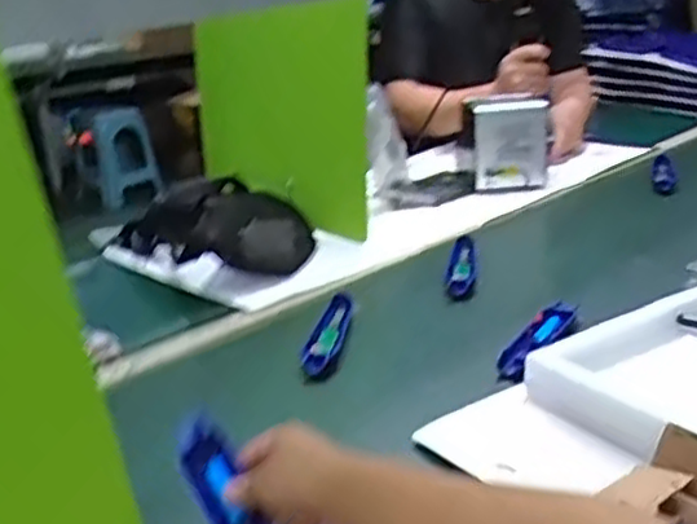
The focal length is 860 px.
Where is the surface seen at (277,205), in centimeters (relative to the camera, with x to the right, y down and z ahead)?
(-9.9, -7.9, 120.1)

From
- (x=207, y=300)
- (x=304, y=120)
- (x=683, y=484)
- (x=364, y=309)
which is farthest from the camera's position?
(x=304, y=120)

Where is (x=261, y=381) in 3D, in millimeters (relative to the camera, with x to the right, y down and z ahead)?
(-88, 122, 874)

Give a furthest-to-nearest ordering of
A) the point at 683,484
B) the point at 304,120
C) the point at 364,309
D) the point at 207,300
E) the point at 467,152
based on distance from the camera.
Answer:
the point at 467,152 > the point at 304,120 > the point at 207,300 > the point at 364,309 > the point at 683,484

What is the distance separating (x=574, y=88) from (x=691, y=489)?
3.843 feet

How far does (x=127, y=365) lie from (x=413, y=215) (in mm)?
574

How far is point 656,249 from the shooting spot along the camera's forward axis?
1.192m

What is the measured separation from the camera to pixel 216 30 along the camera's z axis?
3.835 ft

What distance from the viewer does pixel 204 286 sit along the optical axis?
1.077 metres

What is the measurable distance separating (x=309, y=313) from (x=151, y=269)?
30.4 cm

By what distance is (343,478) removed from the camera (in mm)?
495

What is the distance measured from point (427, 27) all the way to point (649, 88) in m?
0.467

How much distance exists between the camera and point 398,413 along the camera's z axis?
0.877 m

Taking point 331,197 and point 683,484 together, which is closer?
point 683,484

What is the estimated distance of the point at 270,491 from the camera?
0.541 meters

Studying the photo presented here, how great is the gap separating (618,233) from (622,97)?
0.619 meters

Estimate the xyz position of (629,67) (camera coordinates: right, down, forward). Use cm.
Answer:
(57.4, -39.7, 175.4)

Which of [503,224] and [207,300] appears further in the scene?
[503,224]

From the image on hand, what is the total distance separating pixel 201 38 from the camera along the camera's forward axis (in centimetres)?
120.3

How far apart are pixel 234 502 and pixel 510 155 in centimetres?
88.8

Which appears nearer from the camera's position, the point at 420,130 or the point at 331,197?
the point at 331,197

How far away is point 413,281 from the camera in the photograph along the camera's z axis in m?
1.061

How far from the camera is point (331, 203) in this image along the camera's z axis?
1.269m
